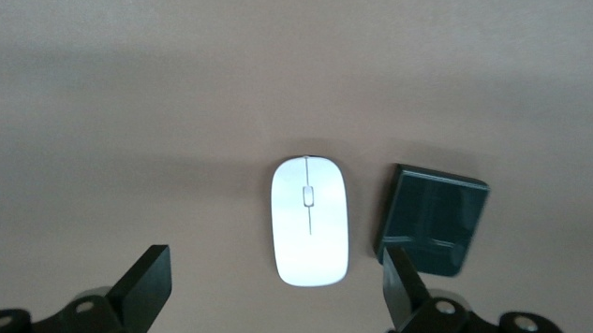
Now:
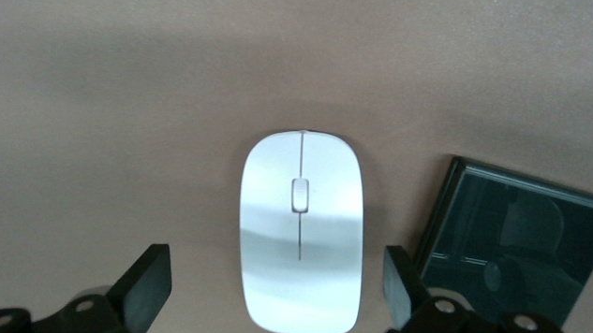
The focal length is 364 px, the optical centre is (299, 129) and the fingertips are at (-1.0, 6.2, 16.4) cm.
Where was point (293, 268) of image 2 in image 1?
[307, 241]
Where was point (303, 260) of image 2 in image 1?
[312, 235]
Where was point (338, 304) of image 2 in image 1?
[335, 261]
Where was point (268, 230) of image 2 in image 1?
[290, 219]
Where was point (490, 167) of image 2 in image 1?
[417, 169]
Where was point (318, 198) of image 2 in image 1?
[319, 197]
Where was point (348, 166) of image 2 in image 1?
[336, 177]
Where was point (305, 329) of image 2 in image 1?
[315, 280]
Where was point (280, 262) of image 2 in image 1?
[299, 238]
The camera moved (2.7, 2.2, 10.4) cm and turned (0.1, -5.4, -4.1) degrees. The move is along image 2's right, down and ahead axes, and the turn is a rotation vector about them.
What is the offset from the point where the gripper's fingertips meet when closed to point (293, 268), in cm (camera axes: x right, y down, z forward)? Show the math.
Match in image 1: (307, 241)
Lens distortion: small
With the camera's turn undone = (307, 241) rotated by (-0.1, 5.4, 4.1) degrees = (333, 244)
Parallax in x = 333 - 293 = 40 px
Pixels from centre = 333 - 299 = 34 px
Depth = (focal length · move right - pixels from centre · move ahead) / parallax = (364 · 2.7 - 34 · 10.4) / 40 = (982.8 - 353.6) / 40 = 629.2 / 40 = 15.7 cm
Right of the camera = (x - centre x) · depth / focal length = (293 - 299) · 15.7 / 364 = -0.3 cm
Down from the camera = (y - centre y) · depth / focal length = (268 - 129) · 15.7 / 364 = 6.0 cm
From the fingertips = (right, down, depth) - fingertips = (-0.3, 6.0, 15.7) - (-1.0, 6.2, 16.4) = (0.7, -0.2, -0.7) cm
Would the fingertips close on that exact spot? yes
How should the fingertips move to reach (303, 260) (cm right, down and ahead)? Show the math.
Match in image 1: (312, 235)
Lens distortion: small
With the camera's turn undone = (312, 235) rotated by (-0.1, 5.4, 4.1) degrees = (339, 238)
Parallax in x = 339 - 303 = 36 px
Pixels from centre = 339 - 299 = 40 px
Depth = (focal length · move right - pixels from centre · move ahead) / parallax = (364 · 2.7 - 40 · 10.4) / 36 = (982.8 - 416) / 36 = 566.8 / 36 = 15.7 cm
Right of the camera = (x - centre x) · depth / focal length = (303 - 299) · 15.7 / 364 = 0.2 cm
Down from the camera = (y - centre y) · depth / focal length = (260 - 129) · 15.7 / 364 = 5.7 cm
From the fingertips = (right, down, depth) - fingertips = (0.2, 5.7, 15.7) - (-1.0, 6.2, 16.4) = (1.2, -0.5, -0.7) cm
Would the fingertips close on that exact spot? yes
